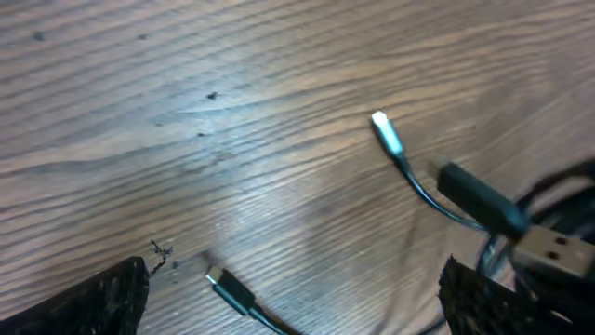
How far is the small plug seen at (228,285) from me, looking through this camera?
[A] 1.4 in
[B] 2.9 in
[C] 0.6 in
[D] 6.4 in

[D]

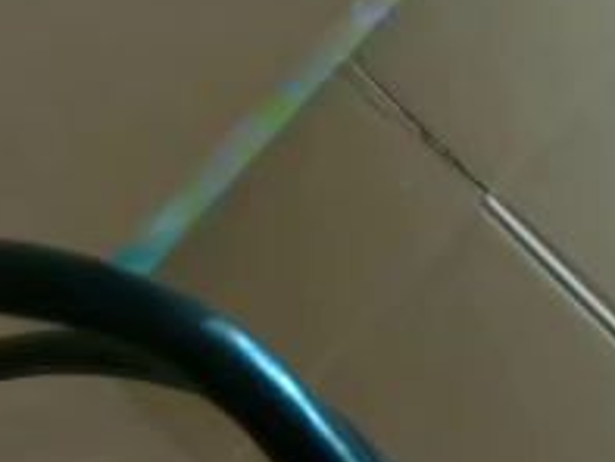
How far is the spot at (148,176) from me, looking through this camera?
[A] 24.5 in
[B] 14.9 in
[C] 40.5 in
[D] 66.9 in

[C]

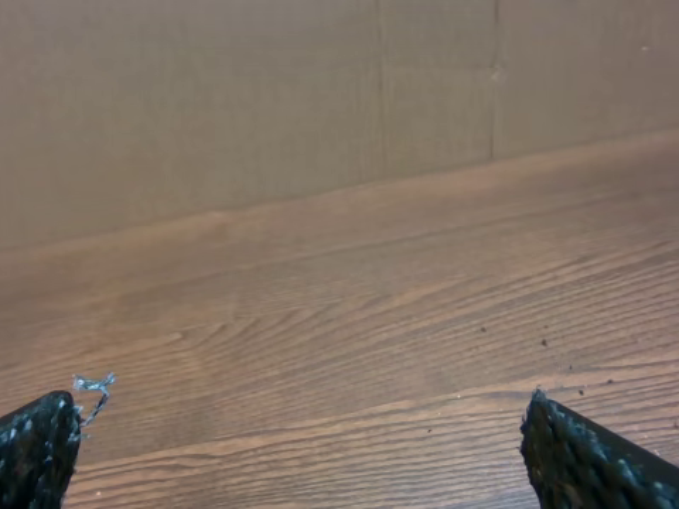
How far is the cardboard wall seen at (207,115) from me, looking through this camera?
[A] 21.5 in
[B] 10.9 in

[A]

